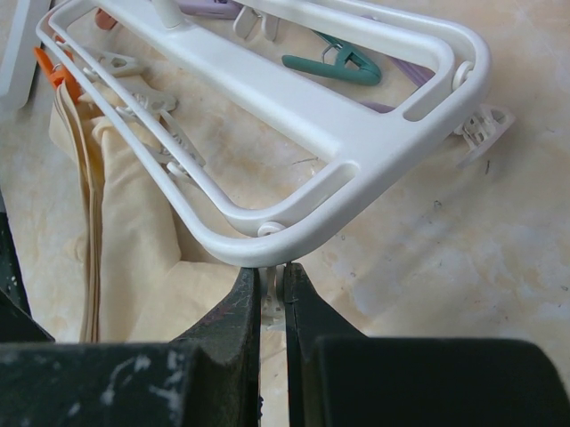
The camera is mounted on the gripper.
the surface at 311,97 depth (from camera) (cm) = 16.5
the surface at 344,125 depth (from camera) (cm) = 14.8
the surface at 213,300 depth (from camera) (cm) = 24.1
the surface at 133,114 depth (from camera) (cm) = 20.4
